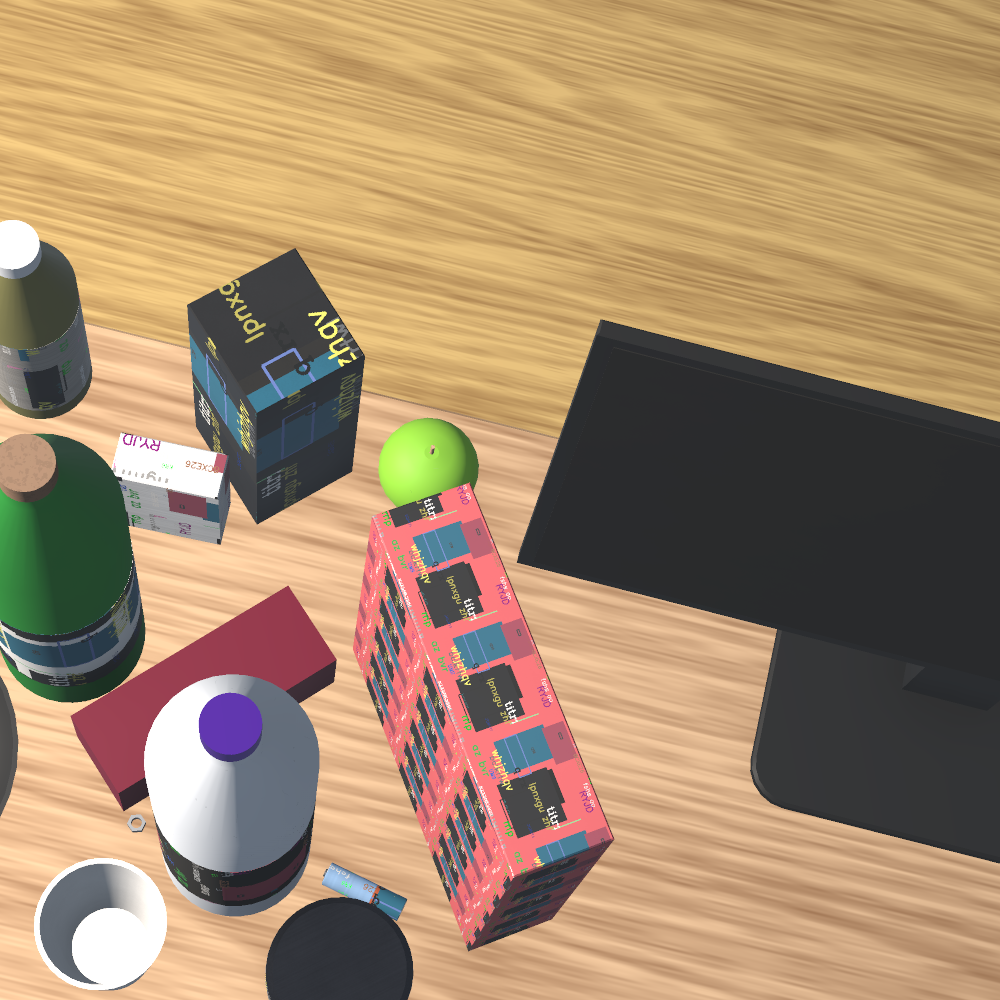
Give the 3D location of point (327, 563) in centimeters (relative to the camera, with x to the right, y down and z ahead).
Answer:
(-10.7, 4.0, 146.4)

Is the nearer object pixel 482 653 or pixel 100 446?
pixel 482 653

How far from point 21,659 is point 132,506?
5.00 inches

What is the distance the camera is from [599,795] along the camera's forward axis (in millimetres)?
1433

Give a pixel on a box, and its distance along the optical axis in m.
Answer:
(275, 384), 1.289 m

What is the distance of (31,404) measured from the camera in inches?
57.13

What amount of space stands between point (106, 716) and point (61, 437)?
8.32 inches

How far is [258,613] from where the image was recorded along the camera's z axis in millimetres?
1393

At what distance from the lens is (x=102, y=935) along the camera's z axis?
137.4 centimetres

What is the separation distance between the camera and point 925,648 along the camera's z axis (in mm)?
1347

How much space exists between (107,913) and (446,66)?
147.8cm

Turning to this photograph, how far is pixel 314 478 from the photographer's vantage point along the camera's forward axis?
1450mm

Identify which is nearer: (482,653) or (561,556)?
(482,653)

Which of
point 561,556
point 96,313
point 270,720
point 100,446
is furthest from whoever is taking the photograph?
point 96,313

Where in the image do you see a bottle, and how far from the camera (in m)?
(65,570), 1.194 m

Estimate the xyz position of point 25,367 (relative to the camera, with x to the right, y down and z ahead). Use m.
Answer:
(-0.281, -0.079, 1.393)

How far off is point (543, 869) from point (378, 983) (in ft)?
0.753

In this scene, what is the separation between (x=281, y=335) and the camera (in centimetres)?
129.9

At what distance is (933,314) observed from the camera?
2.612m
